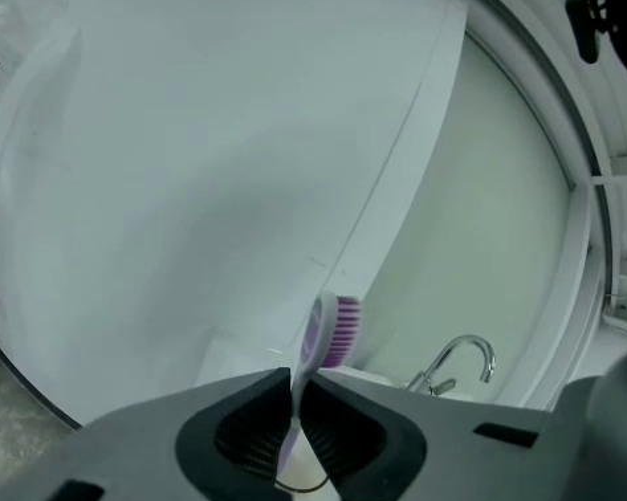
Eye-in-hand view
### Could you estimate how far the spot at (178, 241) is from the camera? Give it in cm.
Relative to the camera, the spot at (178, 241) sits at a depth of 33.5 cm.

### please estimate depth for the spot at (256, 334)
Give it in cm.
Measured from the camera, the spot at (256, 334) is 37.5 cm away.

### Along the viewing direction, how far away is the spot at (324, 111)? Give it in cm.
Looking through the camera, the spot at (324, 111) is about 37.7 cm away.

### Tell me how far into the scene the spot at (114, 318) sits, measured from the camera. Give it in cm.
Relative to the camera, the spot at (114, 318) sits at a depth of 30.7 cm.

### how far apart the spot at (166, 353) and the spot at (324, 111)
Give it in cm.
The distance separating the spot at (166, 353) and the spot at (324, 111) is roughly 62.0 cm.

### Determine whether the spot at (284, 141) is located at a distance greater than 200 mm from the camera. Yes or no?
yes

